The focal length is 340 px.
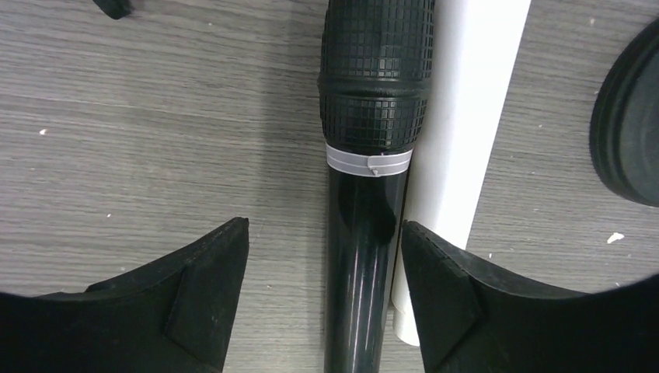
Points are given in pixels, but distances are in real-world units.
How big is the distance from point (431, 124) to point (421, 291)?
68 millimetres

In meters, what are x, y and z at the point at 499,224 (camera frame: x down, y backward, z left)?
(0.021, -0.193, -0.098)

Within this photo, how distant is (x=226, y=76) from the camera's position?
15.0 centimetres

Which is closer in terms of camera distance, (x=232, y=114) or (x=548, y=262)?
(x=232, y=114)

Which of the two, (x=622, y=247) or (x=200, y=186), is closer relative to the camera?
(x=200, y=186)

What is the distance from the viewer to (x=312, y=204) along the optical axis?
0.175 m

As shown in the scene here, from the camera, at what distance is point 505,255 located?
201mm

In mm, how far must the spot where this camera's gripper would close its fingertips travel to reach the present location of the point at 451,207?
59

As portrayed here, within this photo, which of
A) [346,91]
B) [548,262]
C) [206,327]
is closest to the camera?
[206,327]

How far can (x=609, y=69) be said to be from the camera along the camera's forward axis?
17.1 centimetres

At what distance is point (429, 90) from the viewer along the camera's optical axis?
13.4cm

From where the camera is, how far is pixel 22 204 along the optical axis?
0.156 m

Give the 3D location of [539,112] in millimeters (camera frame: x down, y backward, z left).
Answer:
(-40, -174, -110)

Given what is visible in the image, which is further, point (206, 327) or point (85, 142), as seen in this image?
point (85, 142)

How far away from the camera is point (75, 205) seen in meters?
0.159

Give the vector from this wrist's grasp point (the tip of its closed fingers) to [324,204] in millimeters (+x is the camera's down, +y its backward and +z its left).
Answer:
(-9, -26, 0)

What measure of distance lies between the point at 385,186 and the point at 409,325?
0.284 feet

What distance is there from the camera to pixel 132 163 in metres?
0.156

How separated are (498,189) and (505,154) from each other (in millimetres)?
20

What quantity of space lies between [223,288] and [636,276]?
10.33 inches

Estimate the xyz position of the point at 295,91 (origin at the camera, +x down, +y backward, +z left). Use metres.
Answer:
(-0.045, -0.155, 0.016)

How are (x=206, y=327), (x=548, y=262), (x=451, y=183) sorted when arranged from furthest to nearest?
(x=548, y=262), (x=451, y=183), (x=206, y=327)

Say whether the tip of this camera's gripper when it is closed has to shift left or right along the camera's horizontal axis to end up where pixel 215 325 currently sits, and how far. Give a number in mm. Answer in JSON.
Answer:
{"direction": "left", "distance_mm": 35}

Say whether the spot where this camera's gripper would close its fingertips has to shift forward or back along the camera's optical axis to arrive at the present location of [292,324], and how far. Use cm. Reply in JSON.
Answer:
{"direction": "forward", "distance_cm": 4.8}

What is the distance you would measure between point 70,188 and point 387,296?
161 millimetres

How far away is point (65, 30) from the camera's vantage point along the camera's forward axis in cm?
13.6

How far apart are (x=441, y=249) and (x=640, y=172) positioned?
0.149m
